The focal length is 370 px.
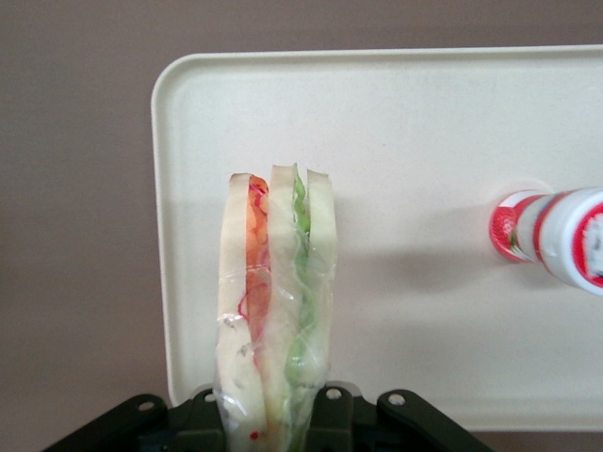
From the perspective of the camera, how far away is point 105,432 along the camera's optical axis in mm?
97

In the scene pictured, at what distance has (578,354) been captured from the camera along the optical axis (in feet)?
0.871

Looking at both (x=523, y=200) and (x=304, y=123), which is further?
(x=304, y=123)

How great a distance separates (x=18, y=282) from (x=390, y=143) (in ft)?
0.964

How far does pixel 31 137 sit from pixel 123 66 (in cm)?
8.5

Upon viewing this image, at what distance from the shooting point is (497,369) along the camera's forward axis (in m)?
0.268

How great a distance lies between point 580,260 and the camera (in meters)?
0.155

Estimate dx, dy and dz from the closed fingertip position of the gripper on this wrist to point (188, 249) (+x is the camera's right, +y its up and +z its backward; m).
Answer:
(-0.072, 0.040, -0.101)

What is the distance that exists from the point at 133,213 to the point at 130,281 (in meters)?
0.051

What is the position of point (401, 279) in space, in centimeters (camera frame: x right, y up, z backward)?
(7.0, -3.4, -26.2)

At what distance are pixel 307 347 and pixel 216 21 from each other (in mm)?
233

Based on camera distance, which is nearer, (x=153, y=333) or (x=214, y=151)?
(x=214, y=151)

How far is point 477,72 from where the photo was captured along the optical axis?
246 mm

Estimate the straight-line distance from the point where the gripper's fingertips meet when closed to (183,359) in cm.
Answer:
14.1

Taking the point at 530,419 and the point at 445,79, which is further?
the point at 530,419

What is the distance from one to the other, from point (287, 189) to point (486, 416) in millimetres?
246

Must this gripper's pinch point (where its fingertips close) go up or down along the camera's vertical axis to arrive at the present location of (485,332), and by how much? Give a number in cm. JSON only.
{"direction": "down", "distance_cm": 2.2}

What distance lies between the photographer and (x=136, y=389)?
11.11 inches

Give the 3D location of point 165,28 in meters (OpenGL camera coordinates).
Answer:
(-0.096, 0.140, -0.251)

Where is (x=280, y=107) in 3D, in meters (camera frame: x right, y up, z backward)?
(-0.017, 0.086, -0.252)

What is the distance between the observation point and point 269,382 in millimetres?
112

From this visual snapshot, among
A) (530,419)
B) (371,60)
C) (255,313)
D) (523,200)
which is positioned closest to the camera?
(255,313)

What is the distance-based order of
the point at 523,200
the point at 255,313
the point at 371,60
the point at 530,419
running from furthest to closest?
the point at 530,419 → the point at 371,60 → the point at 523,200 → the point at 255,313

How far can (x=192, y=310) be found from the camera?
270 millimetres

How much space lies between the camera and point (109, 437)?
0.310 feet

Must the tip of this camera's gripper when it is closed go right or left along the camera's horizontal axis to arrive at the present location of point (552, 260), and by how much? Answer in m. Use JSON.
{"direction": "right", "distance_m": 0.127}

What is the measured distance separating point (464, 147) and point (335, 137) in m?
0.089
